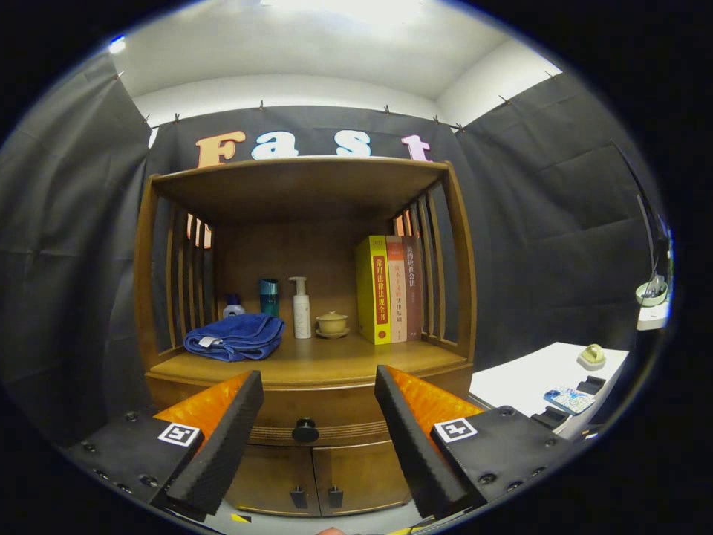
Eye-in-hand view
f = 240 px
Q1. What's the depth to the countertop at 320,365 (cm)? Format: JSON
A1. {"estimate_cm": 40.1}

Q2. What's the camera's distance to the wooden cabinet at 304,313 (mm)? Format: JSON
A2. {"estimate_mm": 665}

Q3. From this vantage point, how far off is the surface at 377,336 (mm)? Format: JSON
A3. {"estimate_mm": 544}

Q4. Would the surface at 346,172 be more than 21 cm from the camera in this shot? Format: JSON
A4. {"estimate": true}

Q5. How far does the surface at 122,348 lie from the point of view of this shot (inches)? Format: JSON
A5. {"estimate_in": 25.1}

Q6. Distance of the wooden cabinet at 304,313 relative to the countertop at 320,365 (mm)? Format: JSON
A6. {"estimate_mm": 281}

